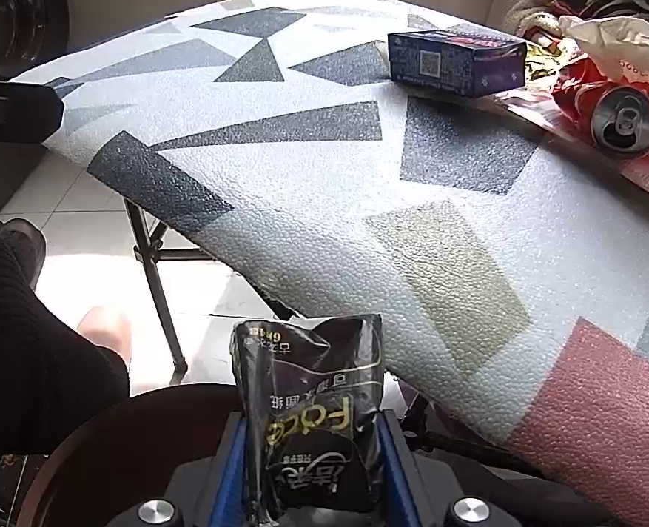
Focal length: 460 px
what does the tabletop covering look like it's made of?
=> It looks like a textured vinyl or faux-leather sheet.
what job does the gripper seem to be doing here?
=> It seems to be dropping an empty-looking packet into a bin.
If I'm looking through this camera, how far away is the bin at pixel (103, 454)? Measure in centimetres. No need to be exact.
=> 28
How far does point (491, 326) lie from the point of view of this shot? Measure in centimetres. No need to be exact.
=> 17
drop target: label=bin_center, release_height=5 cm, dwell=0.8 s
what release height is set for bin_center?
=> 5 cm
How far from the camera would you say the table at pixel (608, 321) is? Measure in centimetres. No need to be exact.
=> 17
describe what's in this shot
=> A gripper holds a black plastic packet above a brown round bin, next to a table with a geometric-patterned cover, a small dark blue-purple box and a red drink can.
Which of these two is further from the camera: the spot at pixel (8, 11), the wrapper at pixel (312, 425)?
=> spot at pixel (8, 11)
